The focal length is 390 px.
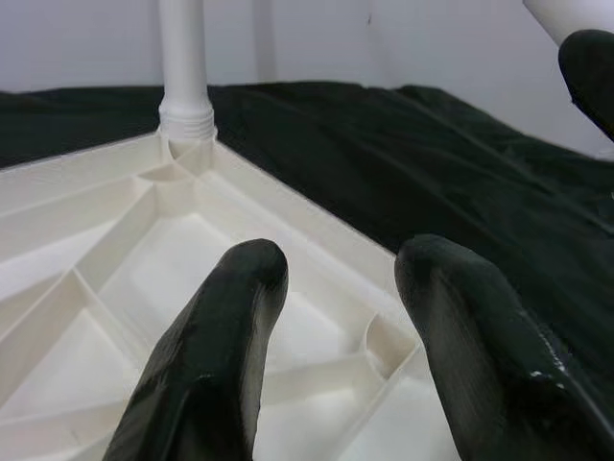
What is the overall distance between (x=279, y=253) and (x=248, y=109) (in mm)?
501

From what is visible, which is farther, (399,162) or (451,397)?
(399,162)

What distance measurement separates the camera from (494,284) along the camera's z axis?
0.070 metres

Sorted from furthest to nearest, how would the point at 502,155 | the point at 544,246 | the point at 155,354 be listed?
1. the point at 502,155
2. the point at 544,246
3. the point at 155,354

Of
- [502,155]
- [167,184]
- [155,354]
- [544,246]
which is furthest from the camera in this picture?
[502,155]

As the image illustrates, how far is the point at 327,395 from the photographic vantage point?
0.218 m

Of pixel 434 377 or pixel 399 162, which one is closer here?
pixel 434 377

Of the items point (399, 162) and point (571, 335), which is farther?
point (399, 162)

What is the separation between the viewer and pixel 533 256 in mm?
412

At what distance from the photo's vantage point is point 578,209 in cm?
49.6

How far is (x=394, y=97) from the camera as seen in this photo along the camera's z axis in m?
0.661

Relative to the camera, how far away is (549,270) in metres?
0.398

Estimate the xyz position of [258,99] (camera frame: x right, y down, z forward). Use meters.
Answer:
(-0.073, -0.186, 0.561)

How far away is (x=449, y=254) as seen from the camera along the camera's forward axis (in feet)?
0.265

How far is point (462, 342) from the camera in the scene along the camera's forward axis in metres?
0.066

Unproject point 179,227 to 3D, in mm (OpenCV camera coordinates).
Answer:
(-103, -2, 312)

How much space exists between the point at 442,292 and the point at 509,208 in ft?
1.516

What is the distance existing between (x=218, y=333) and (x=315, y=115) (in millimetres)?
555

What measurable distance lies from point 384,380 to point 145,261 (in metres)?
0.178

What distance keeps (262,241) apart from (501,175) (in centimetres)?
53.4

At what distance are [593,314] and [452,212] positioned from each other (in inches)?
6.60

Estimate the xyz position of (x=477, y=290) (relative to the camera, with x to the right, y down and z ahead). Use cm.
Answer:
(2.9, 1.1, 6.8)

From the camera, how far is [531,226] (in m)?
0.455
